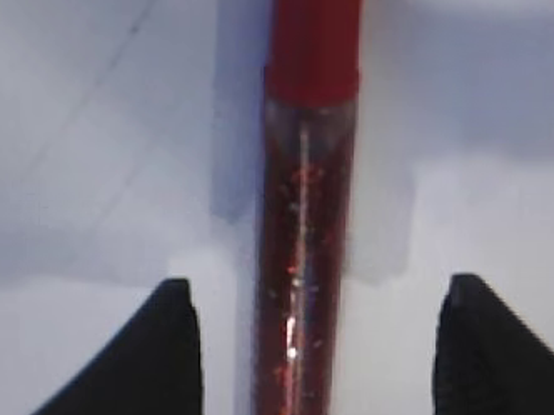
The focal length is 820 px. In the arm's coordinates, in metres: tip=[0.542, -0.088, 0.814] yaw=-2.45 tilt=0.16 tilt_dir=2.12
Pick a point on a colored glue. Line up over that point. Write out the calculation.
Colored glue: pixel (307, 260)
Where the gripper would land: (314, 258)
Offset right in the image ~ -0.001 m
Offset up in the image ~ 0.000 m
Image right, in the arm's axes = (cos(yaw), sin(yaw)) = (cos(-2.45), sin(-2.45)) = (-0.770, -0.638)
Image up, in the arm's axes = (-sin(yaw), cos(yaw)) = (0.638, -0.770)
Move = offset right * image right + offset up * image up = -0.001 * (-0.770, -0.638) + 0.000 * (0.638, -0.770) = (0.001, 0.001) m
New position = tip + move = (0.542, -0.088) + (0.001, 0.001) = (0.543, -0.087) m
Length of the move = sqrt(0.001**2 + 0.001**2) = 0.001 m
Lined up to begin with (within 0.02 m)? 0.001 < 0.02, so yes
